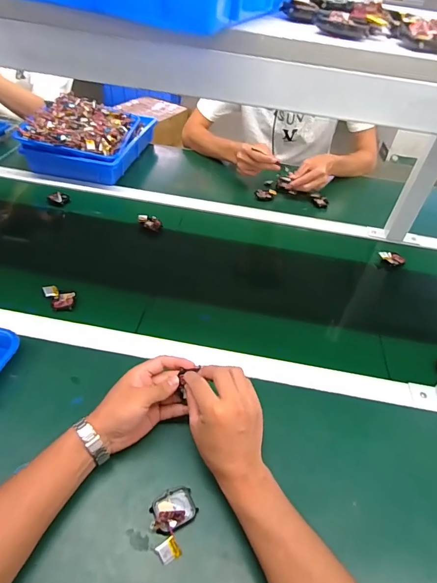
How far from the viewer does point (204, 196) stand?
3.323 ft

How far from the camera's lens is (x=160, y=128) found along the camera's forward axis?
2356mm

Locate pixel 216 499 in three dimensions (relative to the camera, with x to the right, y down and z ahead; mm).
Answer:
(-2, 243, 428)

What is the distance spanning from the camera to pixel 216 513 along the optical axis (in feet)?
1.37

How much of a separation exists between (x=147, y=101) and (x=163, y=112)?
0.663 ft

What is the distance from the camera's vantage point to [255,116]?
3.499ft

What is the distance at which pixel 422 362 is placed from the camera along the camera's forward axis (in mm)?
617

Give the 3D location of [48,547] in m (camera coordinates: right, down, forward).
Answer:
(-0.173, 0.261, 0.373)

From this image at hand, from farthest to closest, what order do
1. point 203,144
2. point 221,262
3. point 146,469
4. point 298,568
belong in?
point 221,262, point 203,144, point 146,469, point 298,568

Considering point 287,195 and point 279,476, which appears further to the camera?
point 287,195

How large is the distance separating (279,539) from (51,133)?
35.88 inches

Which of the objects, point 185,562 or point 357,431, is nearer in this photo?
point 185,562

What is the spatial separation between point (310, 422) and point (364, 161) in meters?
0.80

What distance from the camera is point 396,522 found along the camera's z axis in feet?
1.45

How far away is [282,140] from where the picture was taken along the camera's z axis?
1.08 metres

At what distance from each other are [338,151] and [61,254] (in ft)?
3.63

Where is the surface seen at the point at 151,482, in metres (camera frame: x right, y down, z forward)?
(-0.080, 0.227, 0.436)

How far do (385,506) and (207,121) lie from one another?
1.01 meters

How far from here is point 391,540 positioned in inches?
16.78

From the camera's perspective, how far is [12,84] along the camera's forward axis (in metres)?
0.96

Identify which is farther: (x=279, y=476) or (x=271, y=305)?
(x=271, y=305)

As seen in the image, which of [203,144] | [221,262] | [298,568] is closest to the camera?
[298,568]

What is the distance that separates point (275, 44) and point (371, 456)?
48.7cm
